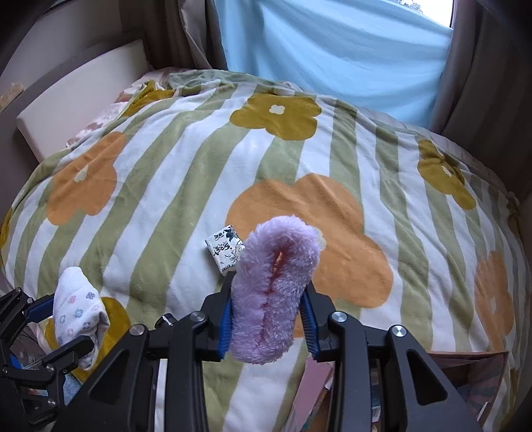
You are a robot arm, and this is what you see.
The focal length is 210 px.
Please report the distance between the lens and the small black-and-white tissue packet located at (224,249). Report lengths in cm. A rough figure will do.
28 cm or so.

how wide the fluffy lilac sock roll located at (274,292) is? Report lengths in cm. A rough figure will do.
About 3 cm.

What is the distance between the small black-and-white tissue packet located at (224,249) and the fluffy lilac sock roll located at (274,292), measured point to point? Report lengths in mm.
It comes to 201 mm.

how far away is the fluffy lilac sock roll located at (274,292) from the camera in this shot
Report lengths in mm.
I'd say 92 mm.

